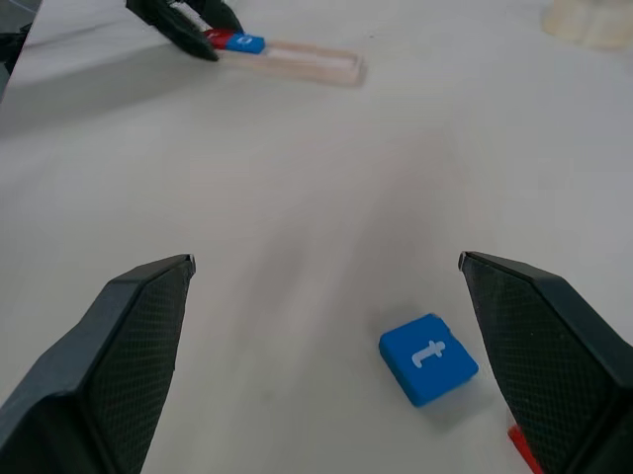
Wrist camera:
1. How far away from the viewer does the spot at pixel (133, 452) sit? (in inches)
2.6 in
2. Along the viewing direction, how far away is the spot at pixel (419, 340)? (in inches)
6.7 in
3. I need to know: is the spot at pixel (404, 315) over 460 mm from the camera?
no
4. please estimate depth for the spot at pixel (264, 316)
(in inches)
7.3 in
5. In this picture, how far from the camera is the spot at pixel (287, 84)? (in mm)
340 mm
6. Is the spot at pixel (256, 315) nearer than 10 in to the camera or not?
yes
